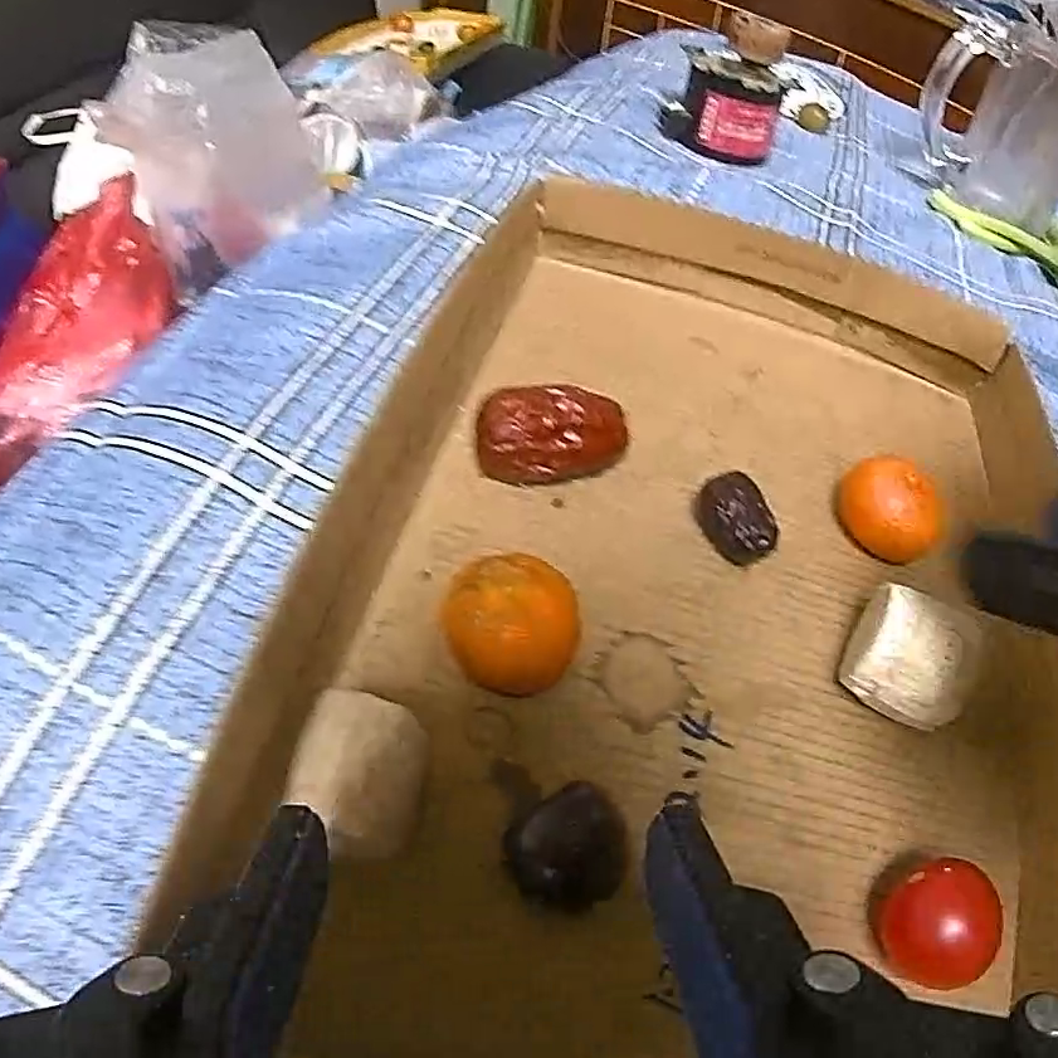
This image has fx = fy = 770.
### Taking image rows numbered from the top, is the row of the tomato @ x=935, y=917 minus the row of the red date @ x=537, y=434 negative or positive?
Positive.

### If this image were a map with north pointing down, which of the tomato @ x=935, y=917 or the red date @ x=537, y=434 would lie further north?
The tomato.

### To put a marker next to the dark date @ x=732, y=508 on the side nearest the red date @ x=537, y=434, should it go on the right or left of the dark date @ x=732, y=508 in the photo?
Left.

### From the camera's angle, does the red date @ x=537, y=434 head right if it's pushed away from the dark date @ x=732, y=508?
No.

### With pixel x increasing to the right, is the image centre's x minus the tomato @ x=935, y=917's x-coordinate positive or negative?
Negative.

